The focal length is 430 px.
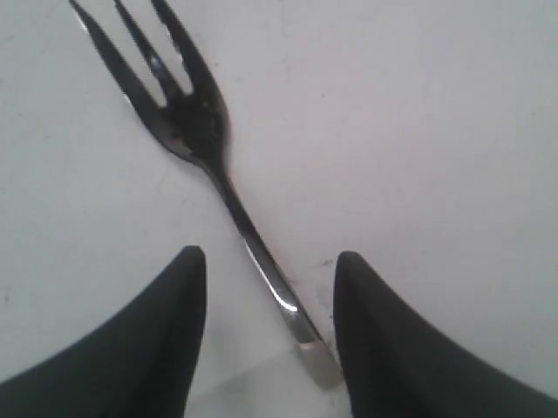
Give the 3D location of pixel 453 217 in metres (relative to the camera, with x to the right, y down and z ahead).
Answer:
(0.062, 0.010, 0.153)

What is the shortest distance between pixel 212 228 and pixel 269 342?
0.160 feet

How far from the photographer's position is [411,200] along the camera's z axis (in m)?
0.148

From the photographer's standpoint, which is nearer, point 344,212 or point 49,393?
point 49,393

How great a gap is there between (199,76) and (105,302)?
0.077 metres

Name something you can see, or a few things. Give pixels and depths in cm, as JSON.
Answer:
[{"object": "fork", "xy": [196, 121], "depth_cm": 12.5}]

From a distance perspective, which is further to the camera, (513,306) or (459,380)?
(513,306)

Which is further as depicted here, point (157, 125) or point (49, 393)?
point (157, 125)

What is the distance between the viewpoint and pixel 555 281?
0.560 ft

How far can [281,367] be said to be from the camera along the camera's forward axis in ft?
0.518

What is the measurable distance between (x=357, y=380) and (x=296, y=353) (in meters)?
0.071

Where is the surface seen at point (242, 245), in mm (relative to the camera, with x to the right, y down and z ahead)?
(-12, 19, 142)

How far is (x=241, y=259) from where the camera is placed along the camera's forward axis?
0.143 metres

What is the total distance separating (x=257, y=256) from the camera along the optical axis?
0.141m

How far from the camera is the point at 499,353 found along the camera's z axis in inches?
6.94

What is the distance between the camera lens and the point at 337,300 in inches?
4.30

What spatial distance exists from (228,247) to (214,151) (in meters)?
0.033

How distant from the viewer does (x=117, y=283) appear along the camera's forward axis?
0.136m
